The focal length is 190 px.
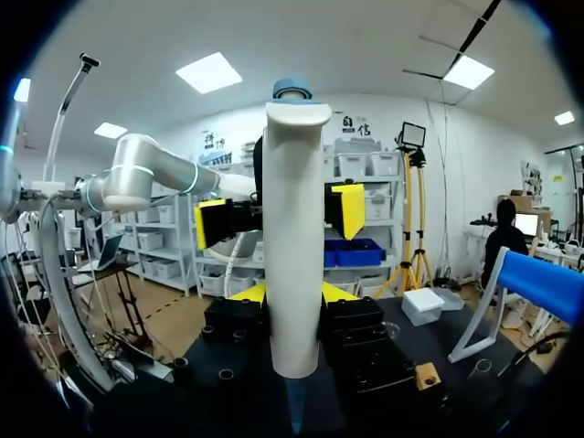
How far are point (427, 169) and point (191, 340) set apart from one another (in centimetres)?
323.0

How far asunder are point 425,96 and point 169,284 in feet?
15.002

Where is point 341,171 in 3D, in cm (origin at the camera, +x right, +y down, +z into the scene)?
(47.8, -46.0, 179.0)

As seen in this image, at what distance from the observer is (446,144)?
1906 millimetres

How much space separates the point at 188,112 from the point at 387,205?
301.3 centimetres

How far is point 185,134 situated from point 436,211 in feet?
12.911

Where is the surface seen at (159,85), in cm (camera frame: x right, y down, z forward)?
(-162.7, -159.5, 149.1)

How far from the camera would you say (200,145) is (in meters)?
2.588

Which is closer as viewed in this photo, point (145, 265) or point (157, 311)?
point (157, 311)

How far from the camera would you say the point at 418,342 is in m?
0.348

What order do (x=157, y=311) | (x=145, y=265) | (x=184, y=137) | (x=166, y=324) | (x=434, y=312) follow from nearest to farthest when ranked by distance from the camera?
(x=434, y=312)
(x=166, y=324)
(x=157, y=311)
(x=145, y=265)
(x=184, y=137)

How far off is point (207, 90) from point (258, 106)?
2.550 feet

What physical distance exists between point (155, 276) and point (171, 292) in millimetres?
505

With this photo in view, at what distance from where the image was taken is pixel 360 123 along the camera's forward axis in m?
2.138

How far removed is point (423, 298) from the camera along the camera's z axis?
0.464 metres

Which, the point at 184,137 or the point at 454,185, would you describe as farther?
the point at 184,137

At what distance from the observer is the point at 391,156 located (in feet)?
5.261

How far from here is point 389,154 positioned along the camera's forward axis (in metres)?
1.599

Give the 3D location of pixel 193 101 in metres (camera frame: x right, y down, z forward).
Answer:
(-1.386, -1.622, 2.057)

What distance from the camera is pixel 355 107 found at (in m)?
2.131

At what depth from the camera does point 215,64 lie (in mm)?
1387

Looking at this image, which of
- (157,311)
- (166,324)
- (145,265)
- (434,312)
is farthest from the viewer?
(145,265)

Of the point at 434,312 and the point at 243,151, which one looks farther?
the point at 243,151
